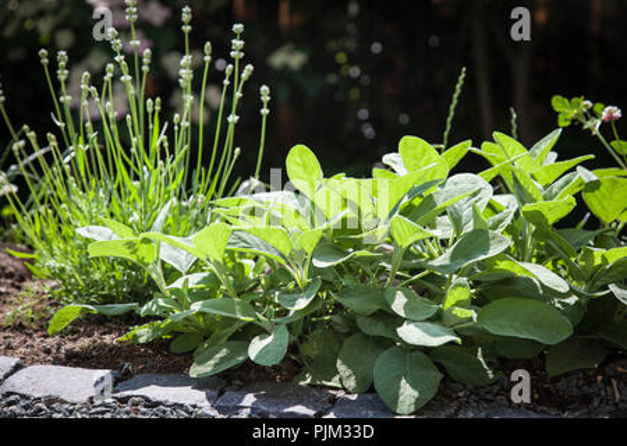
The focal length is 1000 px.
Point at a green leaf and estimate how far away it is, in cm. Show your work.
Position in the image: (525, 321)
Opposite edges: (480, 312), (571, 329)
Span in pixels = √((571 - 480)² + (329 - 312)²) = 93 px
True span ≈ 7.6 cm
Distance = focal length · true span / span in pixels = 1000 · 7.6 / 93 = 81.7 cm
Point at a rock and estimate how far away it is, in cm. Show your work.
Position in the image: (275, 400)
Opposite edges: (216, 402), (333, 396)
Span in pixels = √((333 - 216)² + (402 - 396)²) = 117 px
True span ≈ 9.6 cm
Distance = focal length · true span / span in pixels = 1000 · 9.6 / 117 = 82.1 cm
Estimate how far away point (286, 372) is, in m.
0.889
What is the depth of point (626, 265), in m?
0.851
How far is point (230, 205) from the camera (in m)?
0.912
